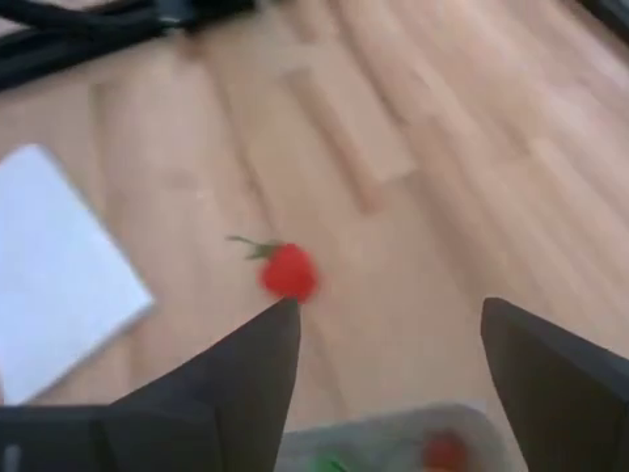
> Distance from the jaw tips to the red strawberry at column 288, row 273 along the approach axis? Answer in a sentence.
In the pointing direction, the distance still to close between the jaws and the red strawberry at column 288, row 273 is 0.187 meters.
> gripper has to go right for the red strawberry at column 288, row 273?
No.
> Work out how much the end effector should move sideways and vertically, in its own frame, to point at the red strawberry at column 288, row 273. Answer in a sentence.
The alignment correction needed for the red strawberry at column 288, row 273 in the end effector's frame is 0.061 meters left and 0.078 meters down.
